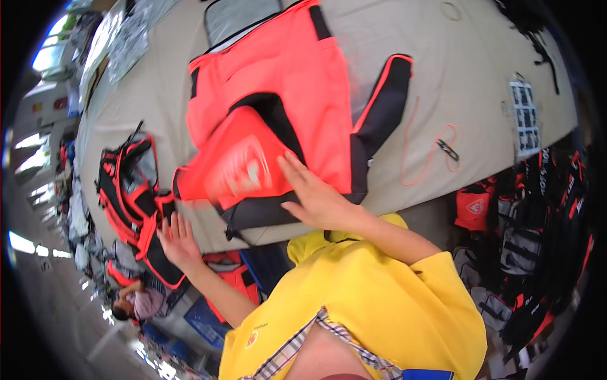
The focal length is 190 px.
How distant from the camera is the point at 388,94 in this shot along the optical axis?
0.355 meters

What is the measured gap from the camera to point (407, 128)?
0.473m

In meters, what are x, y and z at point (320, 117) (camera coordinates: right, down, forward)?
(0.035, -0.146, 0.380)

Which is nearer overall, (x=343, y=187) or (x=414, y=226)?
(x=343, y=187)

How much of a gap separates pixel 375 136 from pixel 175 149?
706 mm

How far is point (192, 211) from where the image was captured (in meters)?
0.743

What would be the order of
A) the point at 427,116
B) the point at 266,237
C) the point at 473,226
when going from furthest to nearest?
the point at 473,226, the point at 266,237, the point at 427,116

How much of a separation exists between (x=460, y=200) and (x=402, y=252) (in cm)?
91.5

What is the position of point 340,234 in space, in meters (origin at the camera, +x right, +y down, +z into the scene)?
(0.098, 0.125, 0.503)

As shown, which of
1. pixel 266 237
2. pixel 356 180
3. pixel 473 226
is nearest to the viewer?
pixel 356 180

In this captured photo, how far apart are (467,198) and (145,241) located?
176.9cm

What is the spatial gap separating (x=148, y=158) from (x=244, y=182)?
73.0 centimetres

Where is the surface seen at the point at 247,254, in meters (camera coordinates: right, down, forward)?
(-0.355, 0.424, 1.149)

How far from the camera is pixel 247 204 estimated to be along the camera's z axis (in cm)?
50.6

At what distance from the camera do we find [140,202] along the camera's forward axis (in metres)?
0.645

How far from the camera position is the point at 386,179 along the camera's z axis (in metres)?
0.524

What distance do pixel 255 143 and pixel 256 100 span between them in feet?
0.482

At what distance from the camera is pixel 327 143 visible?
391 mm

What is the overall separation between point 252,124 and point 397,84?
32.2cm

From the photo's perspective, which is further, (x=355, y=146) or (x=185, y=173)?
(x=355, y=146)

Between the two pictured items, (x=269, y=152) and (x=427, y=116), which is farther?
(x=427, y=116)

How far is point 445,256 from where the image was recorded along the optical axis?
0.927ft

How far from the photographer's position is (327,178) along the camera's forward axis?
39.9 cm
